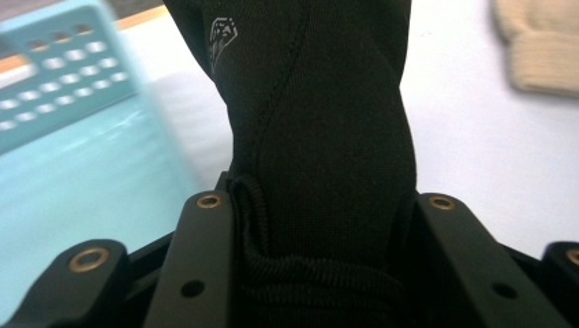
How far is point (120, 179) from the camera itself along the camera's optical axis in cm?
22.4

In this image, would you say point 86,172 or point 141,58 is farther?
point 141,58

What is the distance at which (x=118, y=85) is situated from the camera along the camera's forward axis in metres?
0.239

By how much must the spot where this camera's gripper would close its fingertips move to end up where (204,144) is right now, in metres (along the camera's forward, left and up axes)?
(0.130, 0.079, 0.018)

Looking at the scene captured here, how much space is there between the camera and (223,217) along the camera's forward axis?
72 mm

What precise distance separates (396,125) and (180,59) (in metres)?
0.253

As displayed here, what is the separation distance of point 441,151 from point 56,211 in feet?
0.973

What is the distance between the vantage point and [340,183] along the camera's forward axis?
75 millimetres

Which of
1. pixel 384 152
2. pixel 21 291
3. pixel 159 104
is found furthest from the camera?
pixel 159 104

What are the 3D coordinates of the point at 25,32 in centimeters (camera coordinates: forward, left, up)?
(18.0, 16.1, 8.0)

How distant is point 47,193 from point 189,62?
15.7cm

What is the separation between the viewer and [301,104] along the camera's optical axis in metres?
0.079

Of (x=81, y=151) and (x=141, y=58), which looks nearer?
(x=81, y=151)

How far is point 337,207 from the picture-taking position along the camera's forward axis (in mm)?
74

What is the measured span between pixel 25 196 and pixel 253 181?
0.232m

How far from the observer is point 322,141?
7.7 cm

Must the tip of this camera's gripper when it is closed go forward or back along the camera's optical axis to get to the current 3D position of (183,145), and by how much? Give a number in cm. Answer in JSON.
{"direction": "forward", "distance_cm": 13.0}

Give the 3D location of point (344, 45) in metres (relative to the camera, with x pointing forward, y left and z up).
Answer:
(0.085, -0.016, 0.034)

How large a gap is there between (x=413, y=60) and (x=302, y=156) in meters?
0.251

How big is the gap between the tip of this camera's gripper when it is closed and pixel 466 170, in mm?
177

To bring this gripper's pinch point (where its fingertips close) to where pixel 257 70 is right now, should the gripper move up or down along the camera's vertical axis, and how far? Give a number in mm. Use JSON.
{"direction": "up", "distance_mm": 29}

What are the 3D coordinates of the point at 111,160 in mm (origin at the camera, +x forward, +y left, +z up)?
(230, 139, 3)

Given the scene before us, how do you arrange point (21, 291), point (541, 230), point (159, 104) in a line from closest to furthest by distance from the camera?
point (21, 291), point (541, 230), point (159, 104)

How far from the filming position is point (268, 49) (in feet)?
0.277

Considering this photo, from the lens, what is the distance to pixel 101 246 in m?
0.064

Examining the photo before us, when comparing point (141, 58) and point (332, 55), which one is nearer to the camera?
point (332, 55)

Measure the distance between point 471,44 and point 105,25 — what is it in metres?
0.316
